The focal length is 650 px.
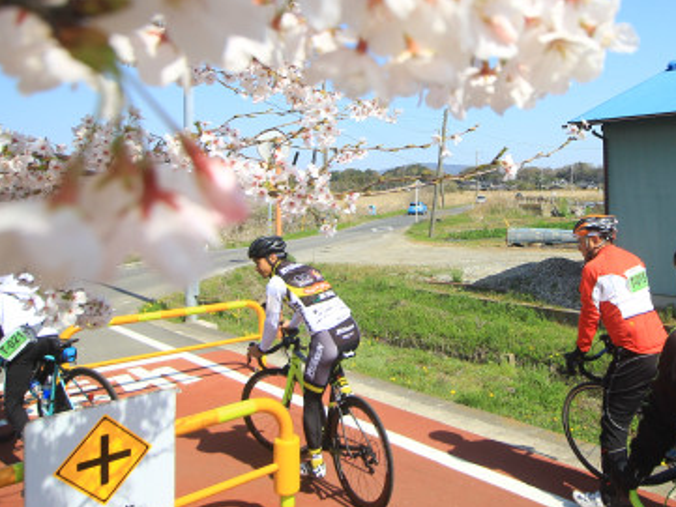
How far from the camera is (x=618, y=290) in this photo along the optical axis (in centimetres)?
458

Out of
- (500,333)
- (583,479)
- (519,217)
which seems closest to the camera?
(583,479)

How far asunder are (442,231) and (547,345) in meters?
25.4

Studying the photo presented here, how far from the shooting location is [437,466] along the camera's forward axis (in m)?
5.43

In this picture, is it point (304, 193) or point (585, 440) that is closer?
point (304, 193)

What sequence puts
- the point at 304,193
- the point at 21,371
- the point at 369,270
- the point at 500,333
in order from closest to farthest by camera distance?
the point at 304,193, the point at 21,371, the point at 500,333, the point at 369,270

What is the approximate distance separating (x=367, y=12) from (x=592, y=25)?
17.3 inches

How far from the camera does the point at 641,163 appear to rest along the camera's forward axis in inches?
445

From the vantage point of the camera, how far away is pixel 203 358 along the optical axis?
956 cm

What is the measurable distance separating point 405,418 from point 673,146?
25.4 ft

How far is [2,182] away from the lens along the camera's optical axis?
2879 millimetres

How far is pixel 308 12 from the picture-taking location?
824mm

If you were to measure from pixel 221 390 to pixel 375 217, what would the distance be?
148 feet

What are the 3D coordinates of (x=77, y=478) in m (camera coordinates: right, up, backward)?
(-1.25, -1.09, -3.57)

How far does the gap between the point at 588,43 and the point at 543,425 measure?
5638 mm

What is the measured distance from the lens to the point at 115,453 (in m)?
3.70

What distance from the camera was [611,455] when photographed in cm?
449

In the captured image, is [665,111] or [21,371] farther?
[665,111]

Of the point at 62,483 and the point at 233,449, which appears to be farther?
the point at 233,449

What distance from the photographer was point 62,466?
352 cm

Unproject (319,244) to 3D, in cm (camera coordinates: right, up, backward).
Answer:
(-73, 52, -3087)

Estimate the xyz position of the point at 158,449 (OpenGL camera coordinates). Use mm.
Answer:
(-943, -1051, -3850)

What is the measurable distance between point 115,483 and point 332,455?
199 cm
